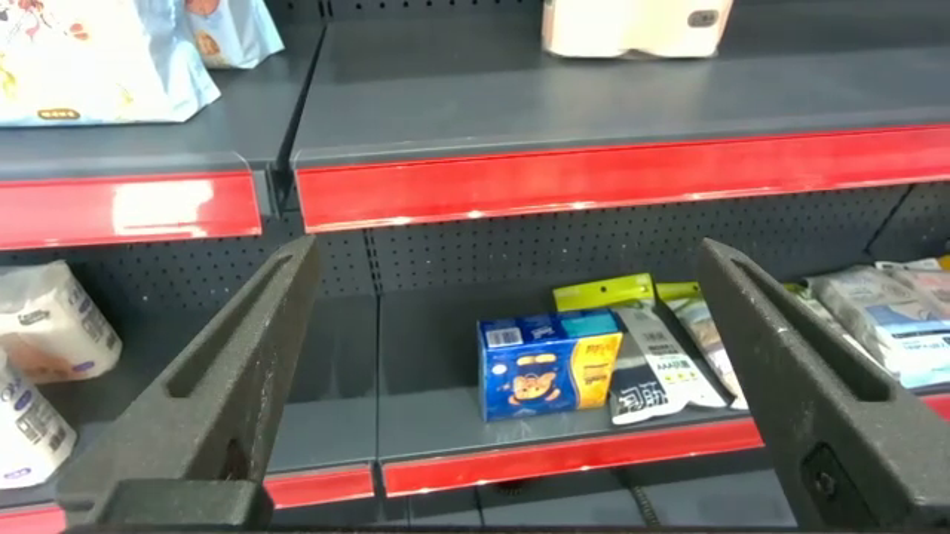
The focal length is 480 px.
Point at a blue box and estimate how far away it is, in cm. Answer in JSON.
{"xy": [549, 353], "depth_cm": 55.0}
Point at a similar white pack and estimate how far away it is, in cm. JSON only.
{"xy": [232, 22], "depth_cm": 38.3}
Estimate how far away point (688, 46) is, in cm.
42.0
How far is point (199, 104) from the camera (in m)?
0.346
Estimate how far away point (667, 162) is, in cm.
31.9
